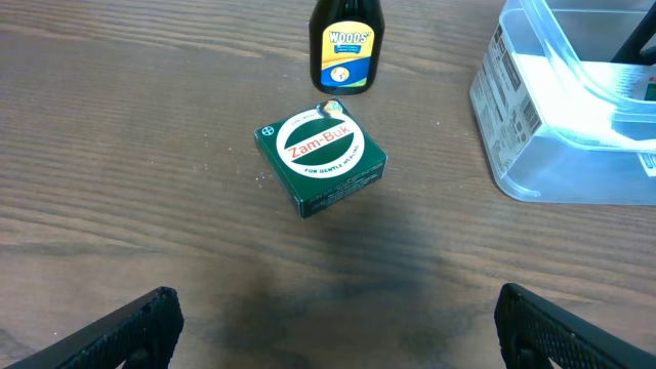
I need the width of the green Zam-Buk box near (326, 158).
About 6.3 cm.

